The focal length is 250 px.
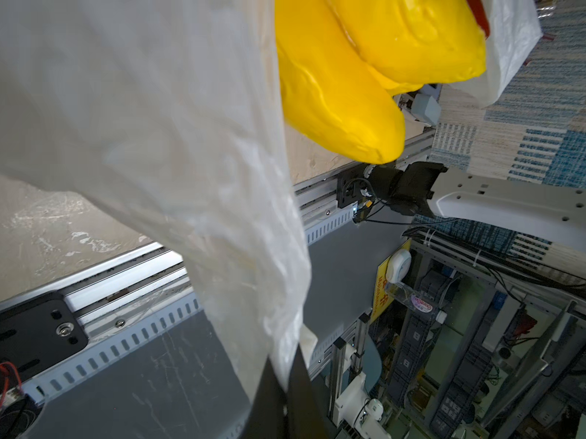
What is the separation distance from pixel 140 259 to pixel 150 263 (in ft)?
0.039

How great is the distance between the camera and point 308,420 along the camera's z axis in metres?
0.063

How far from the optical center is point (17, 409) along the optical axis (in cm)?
22.5

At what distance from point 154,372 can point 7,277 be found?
20.4 cm

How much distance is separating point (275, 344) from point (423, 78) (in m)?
0.132

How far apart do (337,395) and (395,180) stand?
0.798 meters

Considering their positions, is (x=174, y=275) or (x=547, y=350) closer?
(x=174, y=275)

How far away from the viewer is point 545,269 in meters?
0.599

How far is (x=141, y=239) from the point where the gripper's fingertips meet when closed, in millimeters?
234

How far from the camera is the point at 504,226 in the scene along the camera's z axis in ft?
1.072

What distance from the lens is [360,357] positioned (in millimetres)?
879

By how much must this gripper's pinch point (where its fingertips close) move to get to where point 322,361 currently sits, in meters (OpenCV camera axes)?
(0.085, 0.329, 0.615)

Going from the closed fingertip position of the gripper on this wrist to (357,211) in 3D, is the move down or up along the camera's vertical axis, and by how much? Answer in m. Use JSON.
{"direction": "up", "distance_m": 0.066}

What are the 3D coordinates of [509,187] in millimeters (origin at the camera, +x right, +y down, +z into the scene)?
(284, -40, 327)

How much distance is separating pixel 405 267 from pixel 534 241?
1.012ft

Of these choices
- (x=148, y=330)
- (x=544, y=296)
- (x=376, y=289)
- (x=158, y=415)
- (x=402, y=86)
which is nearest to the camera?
(x=402, y=86)

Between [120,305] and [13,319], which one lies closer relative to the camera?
[13,319]

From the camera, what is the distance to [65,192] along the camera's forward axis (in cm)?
20.7

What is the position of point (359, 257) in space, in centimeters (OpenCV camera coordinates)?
(16.7, 8.9, 63.0)

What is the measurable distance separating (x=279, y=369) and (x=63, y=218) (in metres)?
0.245

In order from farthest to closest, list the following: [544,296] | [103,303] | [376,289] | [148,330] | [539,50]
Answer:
[376,289] > [544,296] > [539,50] > [148,330] > [103,303]

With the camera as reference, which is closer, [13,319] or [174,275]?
[13,319]

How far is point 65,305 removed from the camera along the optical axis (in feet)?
0.762

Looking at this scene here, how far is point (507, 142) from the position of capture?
23.04 inches

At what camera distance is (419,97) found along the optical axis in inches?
18.52

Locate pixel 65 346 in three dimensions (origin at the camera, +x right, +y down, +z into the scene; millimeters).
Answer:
(-222, 117, 238)

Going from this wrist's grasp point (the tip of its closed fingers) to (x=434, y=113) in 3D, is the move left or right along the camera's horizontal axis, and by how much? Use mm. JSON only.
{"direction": "right", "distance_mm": 290}
